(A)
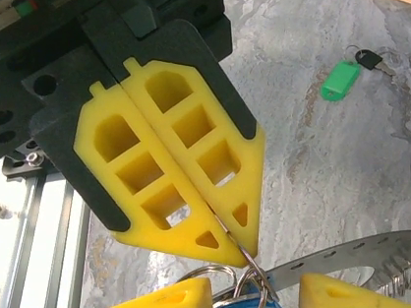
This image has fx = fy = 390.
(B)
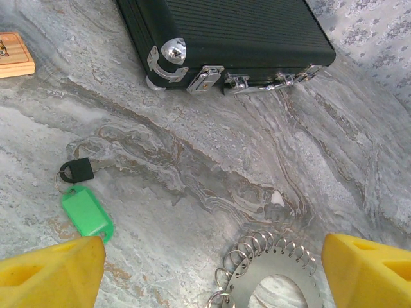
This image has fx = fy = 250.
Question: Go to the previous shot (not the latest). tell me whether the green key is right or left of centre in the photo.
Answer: right

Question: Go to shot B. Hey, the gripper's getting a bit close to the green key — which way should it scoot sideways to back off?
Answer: right

